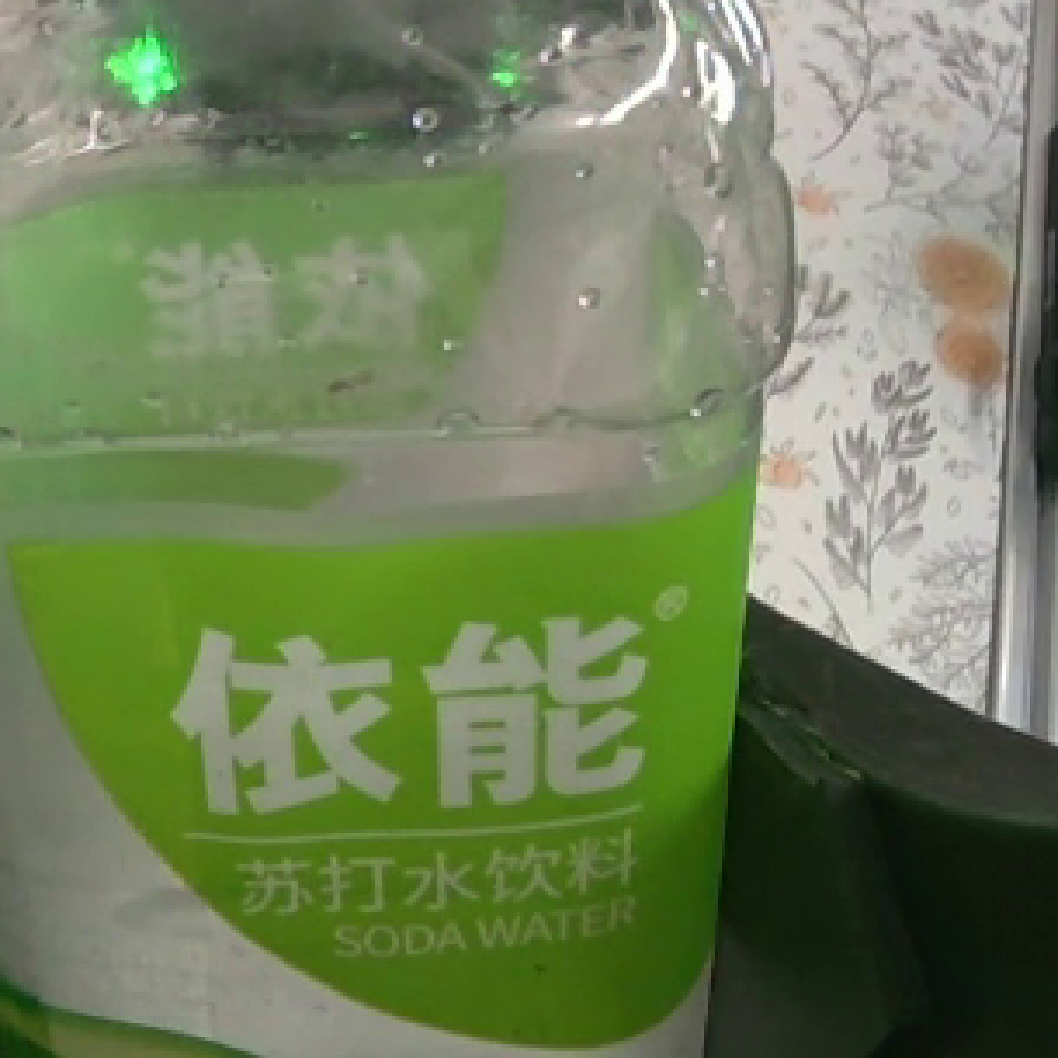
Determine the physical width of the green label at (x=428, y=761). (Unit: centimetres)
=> 3.5
